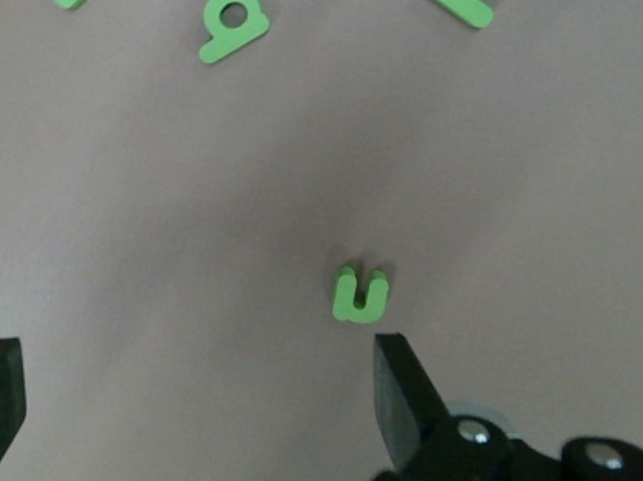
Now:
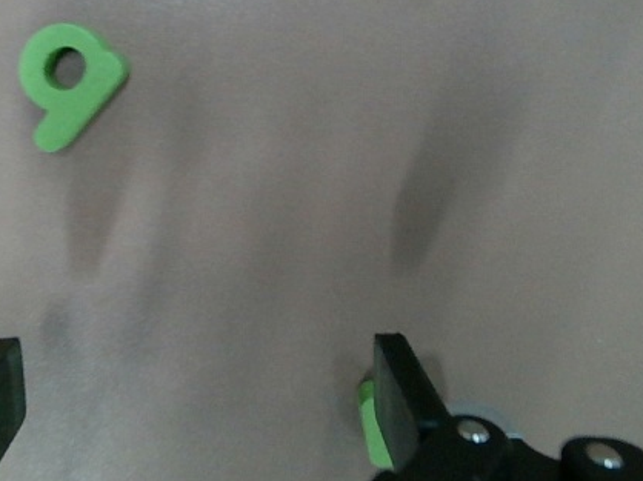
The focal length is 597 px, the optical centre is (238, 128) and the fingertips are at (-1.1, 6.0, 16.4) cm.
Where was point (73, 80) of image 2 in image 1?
[234, 23]
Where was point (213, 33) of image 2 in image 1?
[328, 22]
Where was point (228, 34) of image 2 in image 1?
[337, 26]
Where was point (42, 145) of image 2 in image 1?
[201, 56]
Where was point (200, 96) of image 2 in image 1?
[310, 58]
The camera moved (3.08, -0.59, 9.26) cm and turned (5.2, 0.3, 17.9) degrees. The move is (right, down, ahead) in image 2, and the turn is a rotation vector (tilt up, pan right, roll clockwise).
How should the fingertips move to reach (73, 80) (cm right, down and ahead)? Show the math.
Match in image 1: (234, 23)
Lens distortion: small
Without the rotation = (234, 23) rotated by (-5.2, -0.3, -17.9) degrees = (208, 84)
Parallax in x = 208 - 73 = 135 px
Pixels from centre = 208 - 238 = -30 px
Depth = (focal length · move right - pixels from centre · move ahead) / parallax = (597 · 3.08 - (-30) · 9.26) / 135 = (1838.76 - (-277.8)) / 135 = 2116.56 / 135 = 15.7 cm
Right of the camera = (x - centre x) · depth / focal length = (73 - 238) · 15.7 / 597 = -4.3 cm
Down from the camera = (y - centre y) · depth / focal length = (80 - 128) · 15.7 / 597 = -1.3 cm
From the fingertips = (right, down, depth) - fingertips = (-4.3, -1.3, 15.7) - (-1.1, 6.0, 16.4) = (-3.2, -7.3, -0.7) cm
Would the fingertips close on that exact spot? no
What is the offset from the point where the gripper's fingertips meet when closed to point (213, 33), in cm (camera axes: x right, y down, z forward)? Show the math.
Match in image 1: (328, 22)
Lens distortion: small
Without the rotation = (328, 22) rotated by (-5.2, -0.3, -17.9) degrees = (296, 55)
Parallax in x = 296 - 213 = 83 px
Pixels from centre = 296 - 238 = 58 px
Depth = (focal length · move right - pixels from centre · move ahead) / parallax = (597 · 3.08 - 58 · 9.26) / 83 = (1838.76 - 537.08) / 83 = 1301.68 / 83 = 15.7 cm
Right of the camera = (x - centre x) · depth / focal length = (213 - 238) · 15.7 / 597 = -0.7 cm
Down from the camera = (y - centre y) · depth / focal length = (33 - 128) · 15.7 / 597 = -2.5 cm
From the fingertips = (right, down, depth) - fingertips = (-0.7, -2.5, 15.7) - (-1.1, 6.0, 16.4) = (0.4, -8.5, -0.7) cm
Would the fingertips close on that exact spot? no
